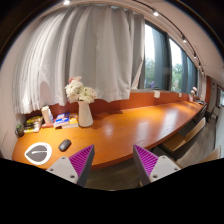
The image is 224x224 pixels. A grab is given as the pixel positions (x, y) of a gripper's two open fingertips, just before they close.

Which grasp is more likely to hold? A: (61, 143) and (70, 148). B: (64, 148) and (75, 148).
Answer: A

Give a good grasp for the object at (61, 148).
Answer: [[58, 148], [68, 149]]

